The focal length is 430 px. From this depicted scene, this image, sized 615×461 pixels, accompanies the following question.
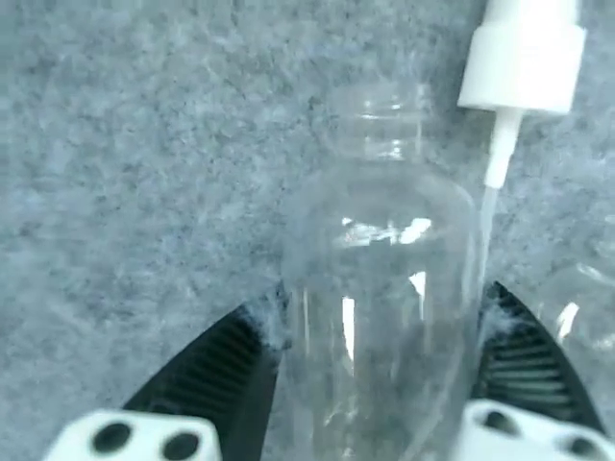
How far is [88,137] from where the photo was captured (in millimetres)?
106

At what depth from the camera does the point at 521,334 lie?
0.320 feet

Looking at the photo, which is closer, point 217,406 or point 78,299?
point 217,406

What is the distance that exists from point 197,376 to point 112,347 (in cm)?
4.2

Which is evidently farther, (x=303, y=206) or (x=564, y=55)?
(x=303, y=206)

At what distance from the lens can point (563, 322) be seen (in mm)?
124

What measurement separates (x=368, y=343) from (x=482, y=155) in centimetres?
5.6

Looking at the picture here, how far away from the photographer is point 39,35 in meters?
0.099

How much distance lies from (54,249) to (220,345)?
0.169ft

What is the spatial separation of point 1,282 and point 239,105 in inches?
3.11

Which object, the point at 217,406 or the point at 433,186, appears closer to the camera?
the point at 217,406

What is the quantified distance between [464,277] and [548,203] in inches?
1.17

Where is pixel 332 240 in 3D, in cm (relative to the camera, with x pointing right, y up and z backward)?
(0.6, -0.3, -10.9)

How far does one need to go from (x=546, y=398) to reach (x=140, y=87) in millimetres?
108

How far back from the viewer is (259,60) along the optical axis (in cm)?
10.2

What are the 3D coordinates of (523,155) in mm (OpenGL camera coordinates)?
(55, 19, -110)

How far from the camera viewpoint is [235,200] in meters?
0.111

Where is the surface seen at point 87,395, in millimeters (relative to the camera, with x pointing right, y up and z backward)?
(-63, -48, -126)

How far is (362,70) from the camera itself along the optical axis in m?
0.103

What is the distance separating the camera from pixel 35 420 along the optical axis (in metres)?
0.128

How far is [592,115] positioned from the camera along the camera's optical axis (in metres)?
0.108
